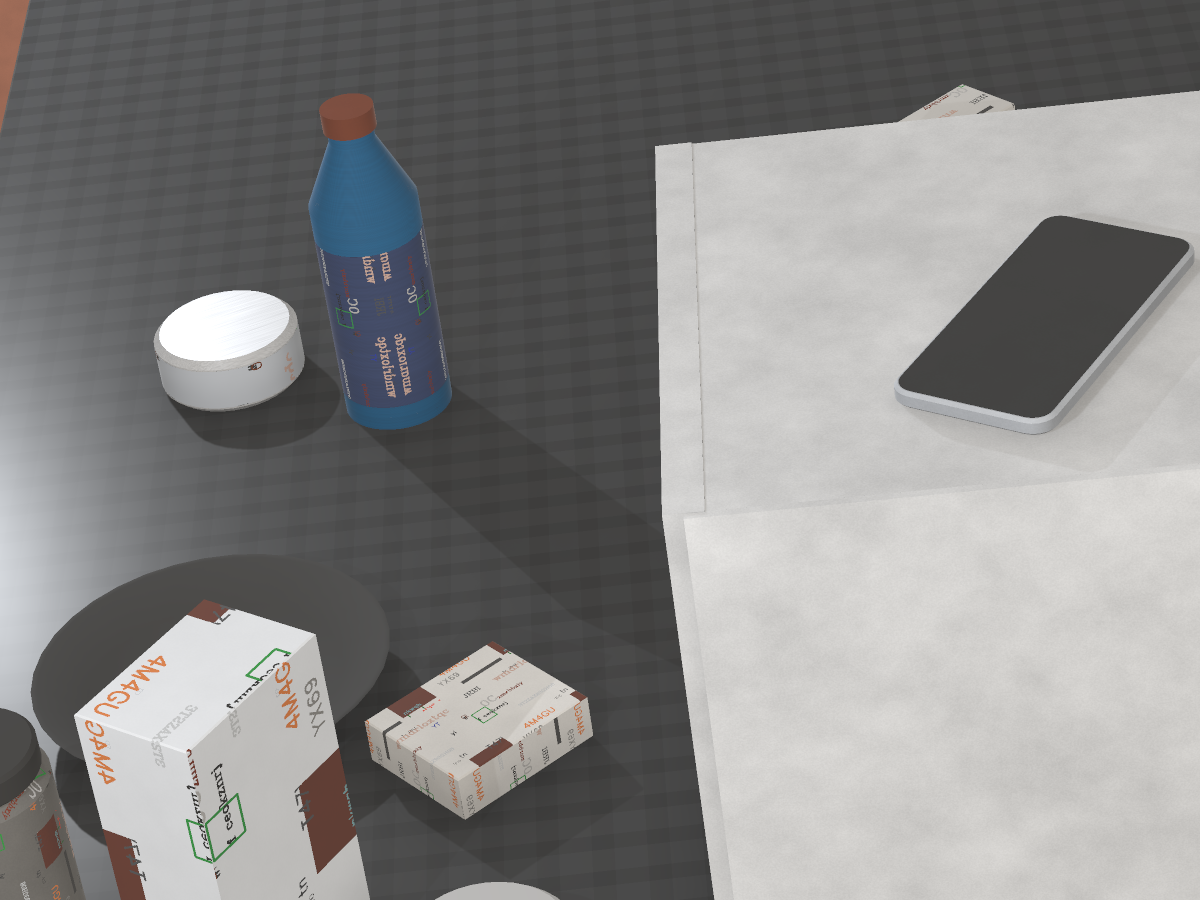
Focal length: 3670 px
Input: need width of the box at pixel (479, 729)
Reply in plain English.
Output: The box at pixel (479, 729) is approximately 0.09 m in width.
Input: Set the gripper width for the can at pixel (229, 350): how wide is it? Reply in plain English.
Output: A gripper closing on the can at pixel (229, 350) needs an opening of about 0.08 m.
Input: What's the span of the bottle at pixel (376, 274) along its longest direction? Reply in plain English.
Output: The span of the bottle at pixel (376, 274) along its longest direction is 0.20 m.
